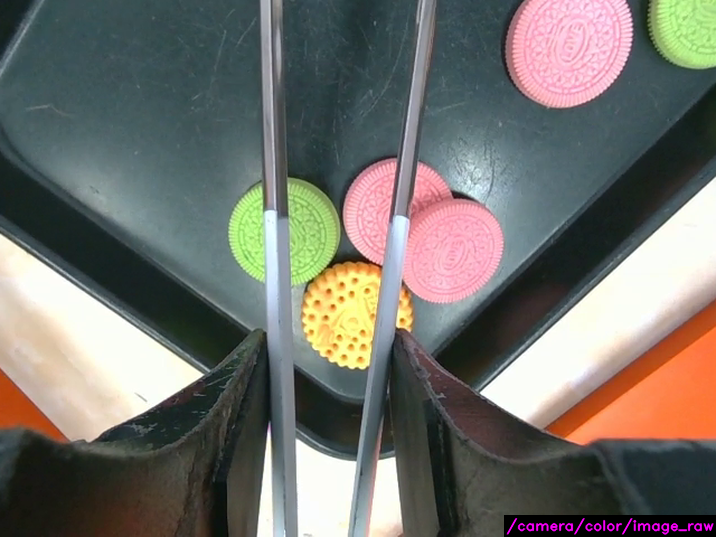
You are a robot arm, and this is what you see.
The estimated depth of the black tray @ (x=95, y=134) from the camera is 187 millimetres.
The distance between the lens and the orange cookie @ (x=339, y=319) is 206 millimetres.
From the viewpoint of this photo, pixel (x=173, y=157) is 191 millimetres away.
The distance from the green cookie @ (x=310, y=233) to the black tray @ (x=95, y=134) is 93 millimetres.
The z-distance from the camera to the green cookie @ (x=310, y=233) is 195 millimetres.
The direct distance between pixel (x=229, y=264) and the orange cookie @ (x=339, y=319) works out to 53 millimetres.
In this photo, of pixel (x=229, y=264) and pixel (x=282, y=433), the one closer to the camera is pixel (x=282, y=433).
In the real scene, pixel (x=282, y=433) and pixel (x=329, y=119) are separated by 121 millimetres, point to point.
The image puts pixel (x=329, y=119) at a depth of 189 millimetres.
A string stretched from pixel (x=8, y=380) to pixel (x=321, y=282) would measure 157 millimetres.
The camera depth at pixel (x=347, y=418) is 226 millimetres.
